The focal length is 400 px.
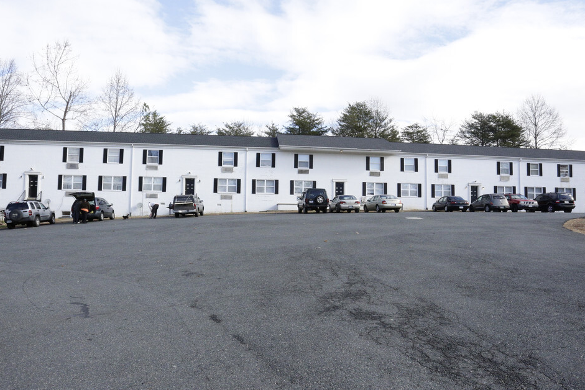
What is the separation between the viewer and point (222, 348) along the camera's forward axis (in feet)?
14.7

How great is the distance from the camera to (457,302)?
235 inches

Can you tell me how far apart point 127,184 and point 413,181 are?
1074 inches

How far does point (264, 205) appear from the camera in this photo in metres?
37.9

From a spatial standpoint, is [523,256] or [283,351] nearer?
[283,351]

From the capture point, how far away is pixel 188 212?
29.8m

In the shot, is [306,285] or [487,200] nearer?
[306,285]

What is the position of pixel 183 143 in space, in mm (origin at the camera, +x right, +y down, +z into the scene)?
(-10195, -4863, 38627)

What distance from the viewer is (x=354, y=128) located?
2214 inches

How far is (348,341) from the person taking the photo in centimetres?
462

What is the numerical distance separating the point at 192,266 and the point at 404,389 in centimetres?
671

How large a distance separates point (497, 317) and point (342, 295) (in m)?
2.32

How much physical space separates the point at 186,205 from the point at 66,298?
75.5 ft

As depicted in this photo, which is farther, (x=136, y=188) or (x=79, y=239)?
(x=136, y=188)

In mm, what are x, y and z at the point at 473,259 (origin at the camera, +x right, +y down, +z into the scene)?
(4243, 1511, 9210)

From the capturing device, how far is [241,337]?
4815 mm

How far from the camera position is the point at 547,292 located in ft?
20.8

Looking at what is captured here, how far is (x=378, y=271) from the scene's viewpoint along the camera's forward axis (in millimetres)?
8259

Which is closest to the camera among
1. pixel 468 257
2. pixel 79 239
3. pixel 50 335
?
pixel 50 335

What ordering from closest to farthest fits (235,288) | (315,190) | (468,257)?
1. (235,288)
2. (468,257)
3. (315,190)

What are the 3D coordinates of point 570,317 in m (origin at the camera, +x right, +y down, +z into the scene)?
(3.69, 1.63, 5.15)

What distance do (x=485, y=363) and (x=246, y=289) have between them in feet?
13.8

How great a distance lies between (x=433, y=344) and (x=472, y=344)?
43 centimetres
